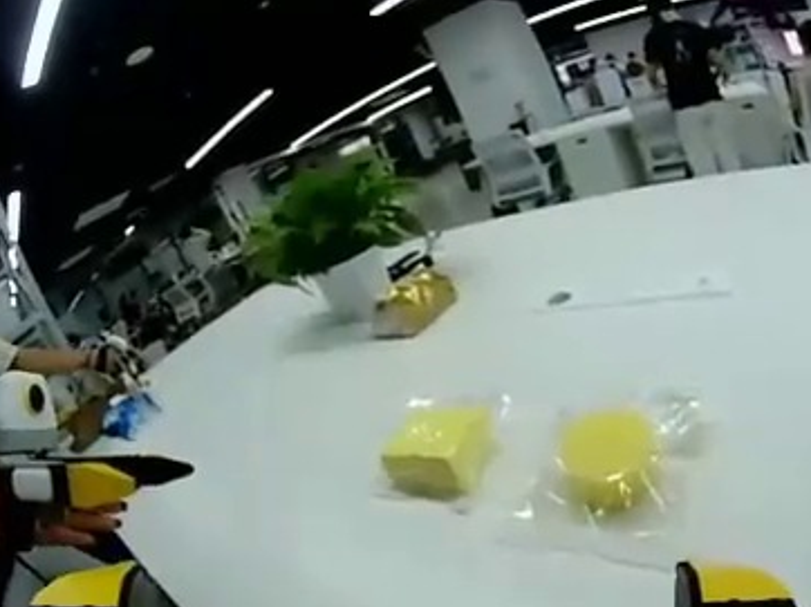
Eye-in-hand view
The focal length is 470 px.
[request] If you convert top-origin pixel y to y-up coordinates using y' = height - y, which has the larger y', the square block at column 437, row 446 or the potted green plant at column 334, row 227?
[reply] the potted green plant
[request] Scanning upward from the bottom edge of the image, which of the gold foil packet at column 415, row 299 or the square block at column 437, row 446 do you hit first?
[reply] the square block
